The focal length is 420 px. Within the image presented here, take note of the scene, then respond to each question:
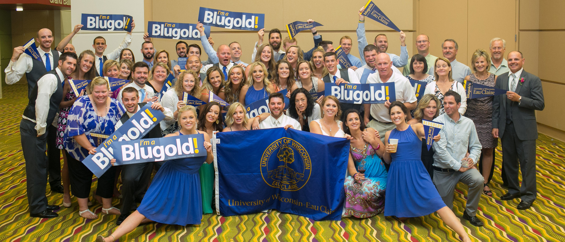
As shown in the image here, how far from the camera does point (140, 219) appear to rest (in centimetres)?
411

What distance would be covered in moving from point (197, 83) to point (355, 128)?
200cm

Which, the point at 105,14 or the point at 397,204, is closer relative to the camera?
the point at 397,204

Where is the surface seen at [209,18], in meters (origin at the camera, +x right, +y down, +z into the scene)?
(-1.22, -1.72, 7.07)

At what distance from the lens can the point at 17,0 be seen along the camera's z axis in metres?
14.6

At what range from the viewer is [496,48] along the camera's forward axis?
5711mm

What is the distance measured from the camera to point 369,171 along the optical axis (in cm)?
464

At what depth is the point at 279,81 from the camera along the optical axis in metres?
5.48

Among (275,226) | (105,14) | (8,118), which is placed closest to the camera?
(275,226)

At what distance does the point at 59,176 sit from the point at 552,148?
796cm

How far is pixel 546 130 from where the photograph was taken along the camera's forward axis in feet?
28.8

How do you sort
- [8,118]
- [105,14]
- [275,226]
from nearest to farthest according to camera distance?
[275,226]
[105,14]
[8,118]

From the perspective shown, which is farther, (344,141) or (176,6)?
(176,6)

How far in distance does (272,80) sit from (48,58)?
9.90 feet

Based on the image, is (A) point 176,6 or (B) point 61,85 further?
(A) point 176,6

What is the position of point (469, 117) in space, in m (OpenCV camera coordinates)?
(2.40, -0.04, 5.44)

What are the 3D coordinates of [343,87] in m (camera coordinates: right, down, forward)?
(0.74, -0.41, 5.12)

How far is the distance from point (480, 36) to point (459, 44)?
49cm

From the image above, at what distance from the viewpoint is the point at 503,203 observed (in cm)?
503

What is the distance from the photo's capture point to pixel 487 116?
17.4 feet

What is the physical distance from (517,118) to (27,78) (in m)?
6.01

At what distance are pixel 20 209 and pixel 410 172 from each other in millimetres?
4377

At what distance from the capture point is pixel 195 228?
171 inches
